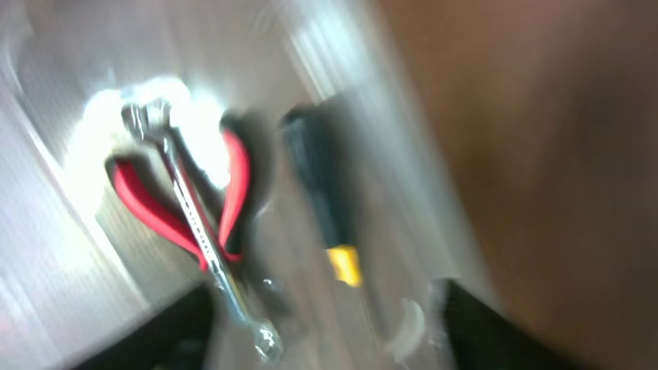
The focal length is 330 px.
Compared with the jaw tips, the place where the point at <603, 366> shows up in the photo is lower.
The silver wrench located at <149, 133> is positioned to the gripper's left.
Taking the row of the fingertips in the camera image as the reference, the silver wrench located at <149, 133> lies above it.
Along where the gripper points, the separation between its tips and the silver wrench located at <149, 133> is 11 cm.
